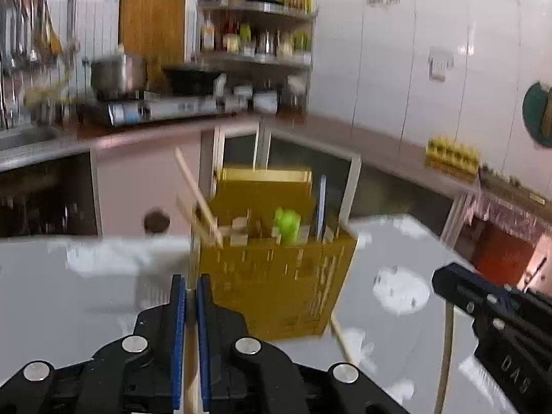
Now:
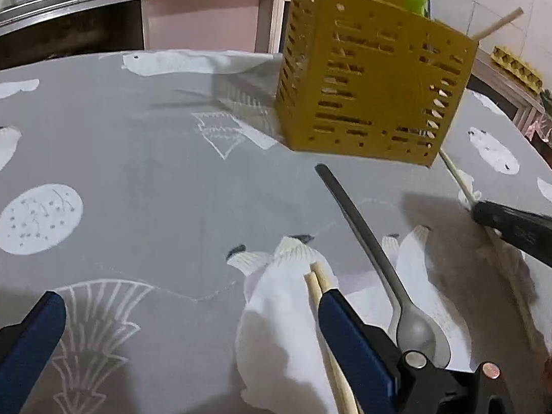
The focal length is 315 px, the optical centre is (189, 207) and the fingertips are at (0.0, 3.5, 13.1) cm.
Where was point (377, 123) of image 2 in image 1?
[266, 319]
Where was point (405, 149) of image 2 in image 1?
[293, 329]
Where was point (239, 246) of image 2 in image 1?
out of view
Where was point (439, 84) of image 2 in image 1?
[317, 280]
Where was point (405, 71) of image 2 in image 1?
[281, 283]
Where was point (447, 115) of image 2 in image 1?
[331, 293]
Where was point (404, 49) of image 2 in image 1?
[280, 270]
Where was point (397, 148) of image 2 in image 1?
[286, 330]
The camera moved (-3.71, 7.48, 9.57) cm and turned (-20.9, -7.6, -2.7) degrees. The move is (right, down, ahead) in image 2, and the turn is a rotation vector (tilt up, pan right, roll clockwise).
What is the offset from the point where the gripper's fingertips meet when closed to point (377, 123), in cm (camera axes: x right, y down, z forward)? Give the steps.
Same point in image 1: (266, 319)
Lens distortion: too large to triangulate
Estimated depth ≈ 20.9 cm
Right of the camera ≈ 14.8 cm
Down from the camera ≈ -6.6 cm
Offset = (right, down, depth) - fingertips = (14.8, -6.6, 20.9) - (0.0, 3.5, 13.1) = (14.8, -10.1, 7.8) cm
Would closing now pinch that exact spot? no
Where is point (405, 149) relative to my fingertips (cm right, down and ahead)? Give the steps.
Same point in image 1: (293, 329)
Lens distortion: too large to triangulate
Estimated depth ≈ 22.0 cm
Right of the camera ≈ 18.4 cm
Down from the camera ≈ -5.0 cm
Offset = (right, down, depth) - fingertips = (18.4, -5.0, 22.0) - (0.0, 3.5, 13.1) = (18.4, -8.5, 8.9) cm
Would closing now pinch that exact spot? no
